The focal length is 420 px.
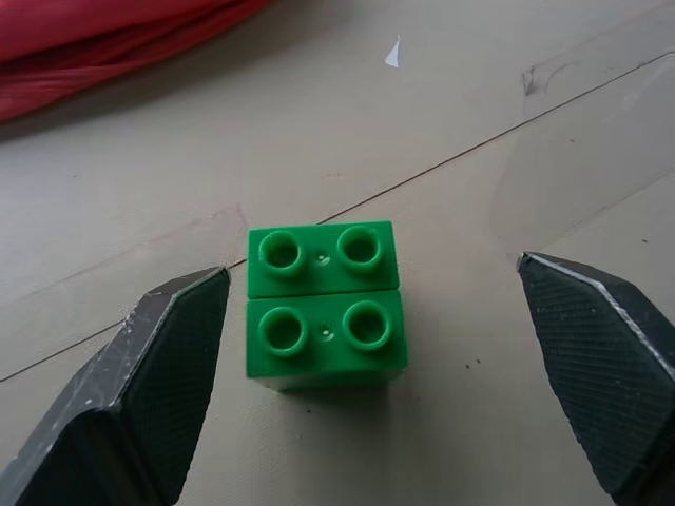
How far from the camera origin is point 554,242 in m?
0.124

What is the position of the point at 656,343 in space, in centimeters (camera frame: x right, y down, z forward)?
(4.7, 1.3, 6.1)

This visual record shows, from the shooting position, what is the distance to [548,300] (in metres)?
0.088

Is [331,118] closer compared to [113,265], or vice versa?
[113,265]

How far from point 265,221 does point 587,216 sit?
0.100m

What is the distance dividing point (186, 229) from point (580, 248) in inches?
4.69

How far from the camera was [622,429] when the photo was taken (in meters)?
0.065

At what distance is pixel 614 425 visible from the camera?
6.7 cm

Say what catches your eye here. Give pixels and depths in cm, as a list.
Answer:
- green cube (324, 305): 8.8 cm

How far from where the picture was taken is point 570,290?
80 millimetres

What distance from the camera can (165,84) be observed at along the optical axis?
14.8cm

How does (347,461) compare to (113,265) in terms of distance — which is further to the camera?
(113,265)

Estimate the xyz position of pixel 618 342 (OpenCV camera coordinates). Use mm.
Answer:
(45, 14, 66)

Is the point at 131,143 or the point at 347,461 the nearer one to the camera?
the point at 347,461

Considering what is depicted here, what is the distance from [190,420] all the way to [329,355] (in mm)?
28

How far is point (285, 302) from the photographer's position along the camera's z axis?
0.288 feet

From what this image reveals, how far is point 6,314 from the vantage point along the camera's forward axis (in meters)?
0.118
